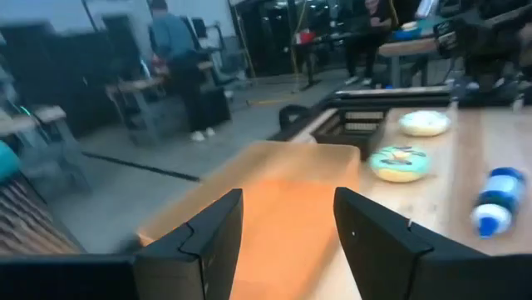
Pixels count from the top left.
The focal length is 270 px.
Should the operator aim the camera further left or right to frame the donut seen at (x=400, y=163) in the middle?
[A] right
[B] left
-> A
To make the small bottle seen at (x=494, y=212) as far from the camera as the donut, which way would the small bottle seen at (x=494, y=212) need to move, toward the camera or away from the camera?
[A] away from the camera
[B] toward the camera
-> A
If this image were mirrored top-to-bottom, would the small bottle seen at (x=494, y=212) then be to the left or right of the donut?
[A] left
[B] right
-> B
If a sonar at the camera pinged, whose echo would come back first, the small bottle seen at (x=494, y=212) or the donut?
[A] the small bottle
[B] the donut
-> A
